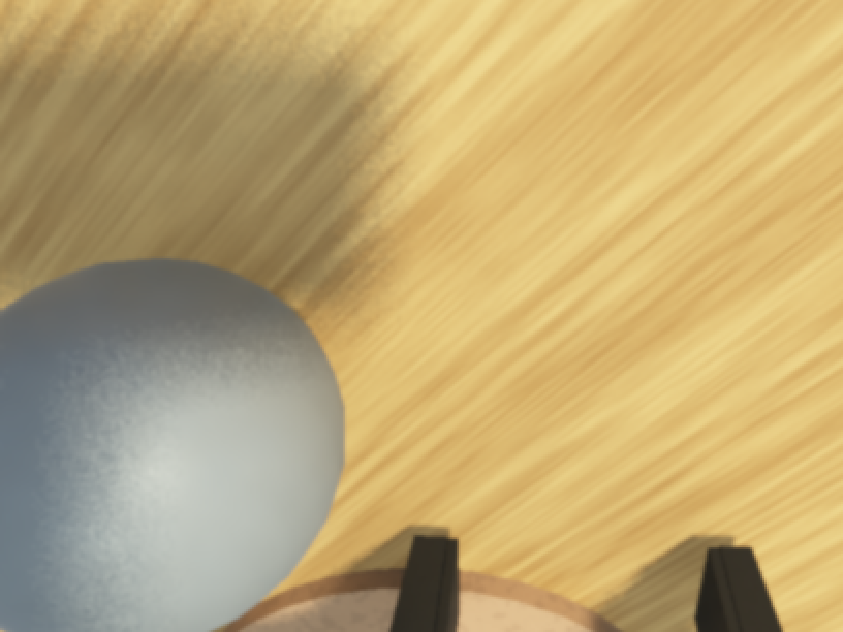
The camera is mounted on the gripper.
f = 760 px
which way to nudge the arm for the ball, left or right
Format: JSON
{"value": "left"}
